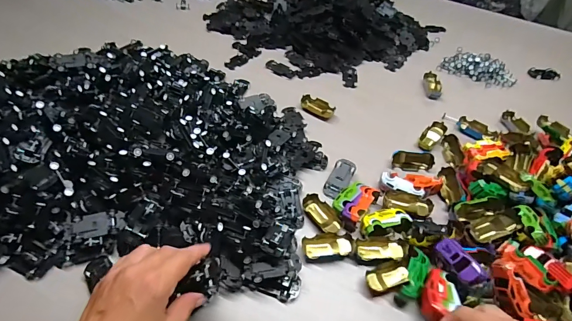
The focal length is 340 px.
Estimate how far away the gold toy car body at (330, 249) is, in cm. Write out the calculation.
Opposite edges: (301, 248), (353, 244)
Actual size ≈ 6.5 cm
Size in pixels = √((353 - 301)² + (248 - 244)²) = 52 px
Depth = focal length × actual size / size in pixels = 340 × 6.5 / 52 = 42.5 cm
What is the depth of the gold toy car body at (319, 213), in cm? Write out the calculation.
Opposite edges: (304, 196), (339, 232)
Actual size ≈ 6.6 cm
Size in pixels = √((339 - 304)² + (232 - 196)²) = 50 px
Depth = focal length × actual size / size in pixels = 340 × 6.6 / 50 = 44.9 cm
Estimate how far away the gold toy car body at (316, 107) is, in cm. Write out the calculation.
Opposite edges: (300, 99), (333, 115)
Actual size ≈ 6.5 cm
Size in pixels = √((333 - 300)² + (115 - 99)²) = 37 px
Depth = focal length × actual size / size in pixels = 340 × 6.5 / 37 = 59.7 cm
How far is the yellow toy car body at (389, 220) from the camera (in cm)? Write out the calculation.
Opposite edges: (360, 224), (412, 220)
Actual size ≈ 6.9 cm
Size in pixels = √((412 - 360)² + (224 - 220)²) = 52 px
Depth = focal length × actual size / size in pixels = 340 × 6.9 / 52 = 45.1 cm
